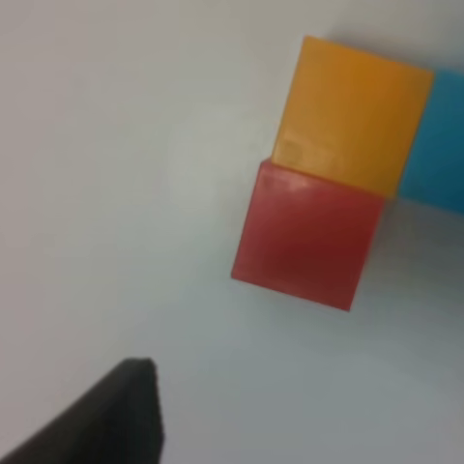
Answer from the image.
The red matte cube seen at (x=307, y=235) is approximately 1.6 inches in width.
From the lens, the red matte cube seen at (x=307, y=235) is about 7.4 inches away.
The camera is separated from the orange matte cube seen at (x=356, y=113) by 7.0 inches.
